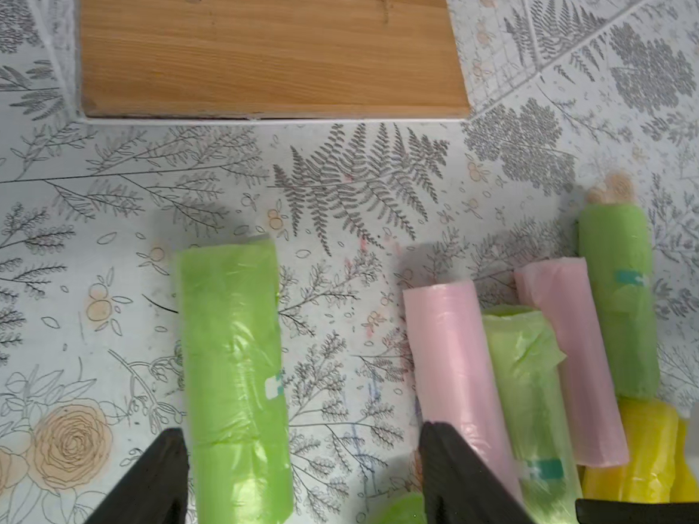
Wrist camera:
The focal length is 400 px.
Q1. Going sideways, which direction moves the gripper away from the green roll at 227,276: right or left?
A1. Right

Q2. Seen in the photo, is the pink roll at 554,289 positioned left or right of the green roll at 227,276?
A2. Right

